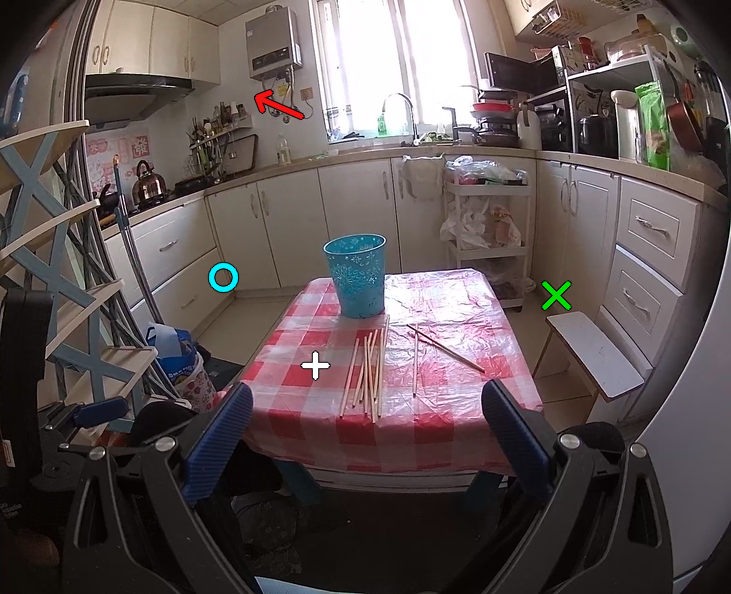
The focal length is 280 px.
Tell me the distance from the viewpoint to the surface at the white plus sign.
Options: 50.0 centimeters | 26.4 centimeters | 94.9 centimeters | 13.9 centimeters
50.0 centimeters
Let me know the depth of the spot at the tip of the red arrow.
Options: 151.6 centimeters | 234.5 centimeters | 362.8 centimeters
151.6 centimeters
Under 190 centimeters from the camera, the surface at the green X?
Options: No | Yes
Yes
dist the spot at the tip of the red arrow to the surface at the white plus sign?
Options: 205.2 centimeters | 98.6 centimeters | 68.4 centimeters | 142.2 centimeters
205.2 centimeters
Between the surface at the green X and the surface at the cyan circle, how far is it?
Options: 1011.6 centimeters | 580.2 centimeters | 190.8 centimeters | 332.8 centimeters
190.8 centimeters
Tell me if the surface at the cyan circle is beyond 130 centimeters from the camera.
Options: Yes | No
Yes
